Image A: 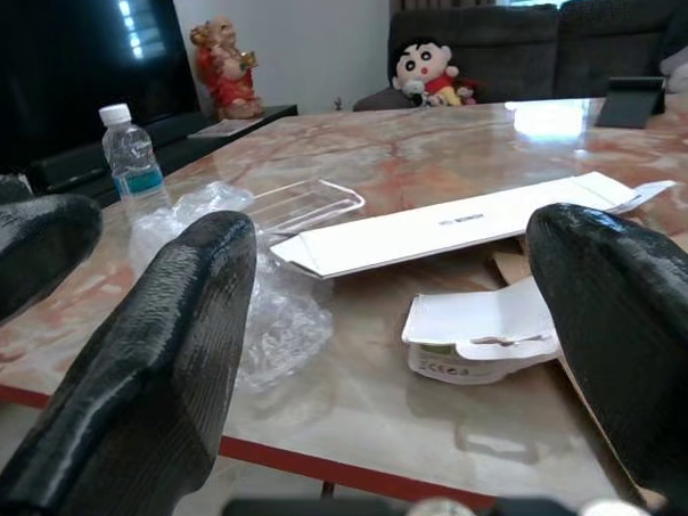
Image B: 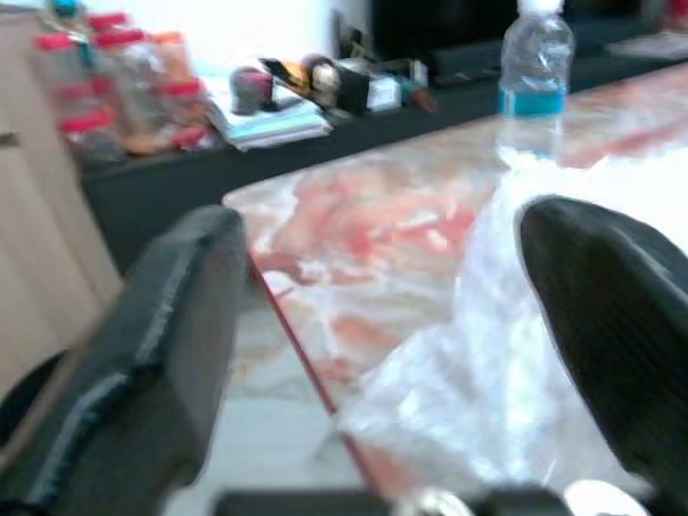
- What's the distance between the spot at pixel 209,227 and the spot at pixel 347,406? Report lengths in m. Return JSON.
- {"result_m": 0.138}
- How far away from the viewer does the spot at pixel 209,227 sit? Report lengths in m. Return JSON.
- {"result_m": 0.081}
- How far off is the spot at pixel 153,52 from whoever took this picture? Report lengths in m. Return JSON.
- {"result_m": 0.997}
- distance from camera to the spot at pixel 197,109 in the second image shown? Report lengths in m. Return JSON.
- {"result_m": 1.138}
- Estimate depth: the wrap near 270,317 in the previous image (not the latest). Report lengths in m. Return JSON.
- {"result_m": 0.284}
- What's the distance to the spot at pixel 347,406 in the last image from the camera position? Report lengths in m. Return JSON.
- {"result_m": 0.199}
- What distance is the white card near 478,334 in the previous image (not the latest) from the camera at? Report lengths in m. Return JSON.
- {"result_m": 0.252}
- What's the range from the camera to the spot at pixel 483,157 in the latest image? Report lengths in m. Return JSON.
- {"result_m": 0.425}
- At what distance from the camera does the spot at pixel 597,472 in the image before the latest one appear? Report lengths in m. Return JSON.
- {"result_m": 0.206}
